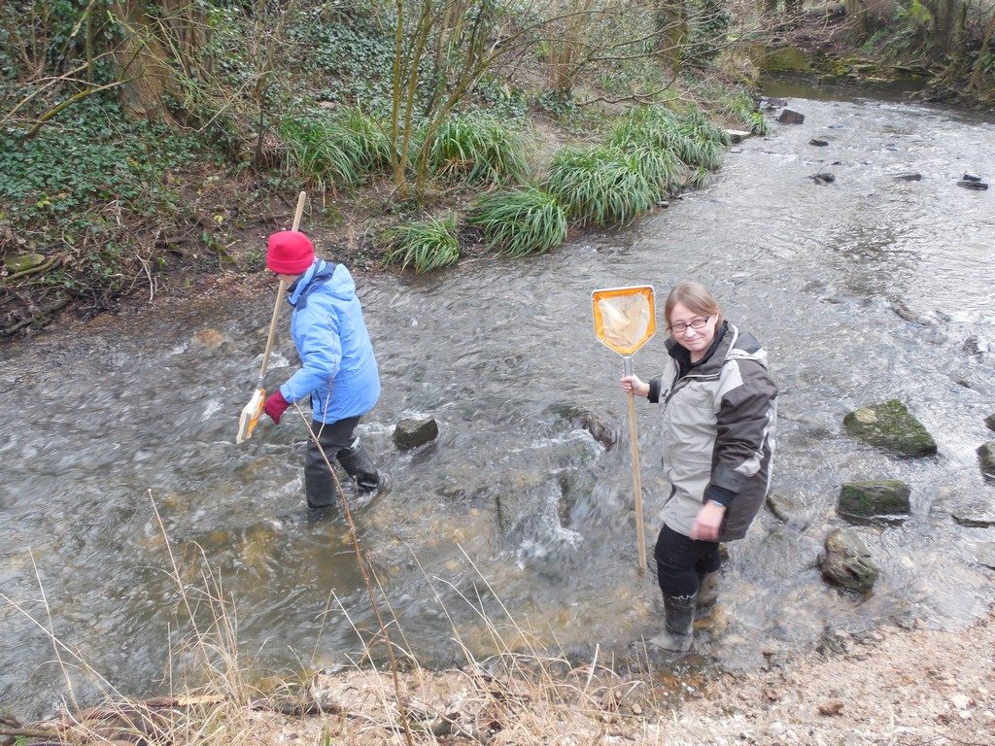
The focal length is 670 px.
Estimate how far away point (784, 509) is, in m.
3.916
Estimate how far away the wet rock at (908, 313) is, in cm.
619.9
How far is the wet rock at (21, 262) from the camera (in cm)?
631.6
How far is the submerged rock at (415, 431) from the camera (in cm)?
475.8
